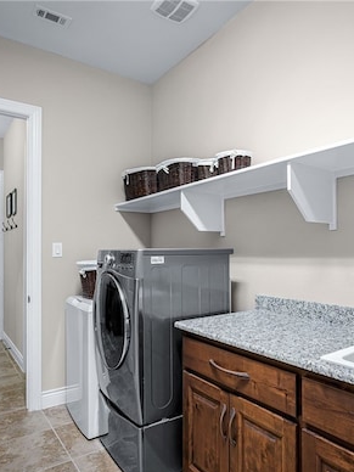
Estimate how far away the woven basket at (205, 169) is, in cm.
215.0
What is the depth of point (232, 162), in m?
1.974
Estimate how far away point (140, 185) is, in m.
2.682
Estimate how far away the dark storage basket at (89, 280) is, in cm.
252.9
